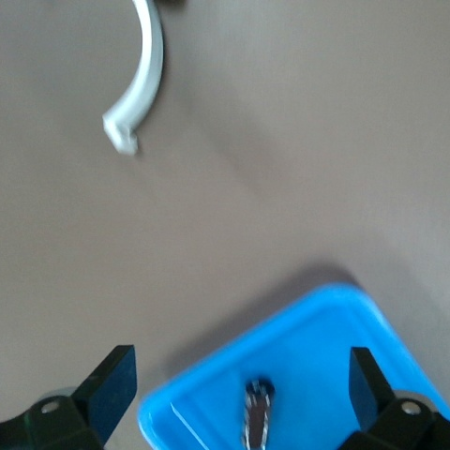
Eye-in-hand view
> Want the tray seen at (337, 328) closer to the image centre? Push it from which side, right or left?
Right
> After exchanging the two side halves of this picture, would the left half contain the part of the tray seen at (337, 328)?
Yes
